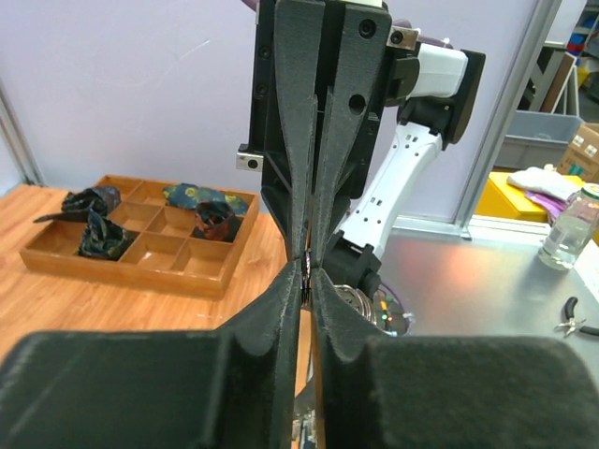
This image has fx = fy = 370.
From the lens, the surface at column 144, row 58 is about 70 cm away.
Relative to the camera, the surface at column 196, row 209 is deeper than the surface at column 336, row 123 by 51 cm.
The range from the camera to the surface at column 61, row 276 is 62 cm.
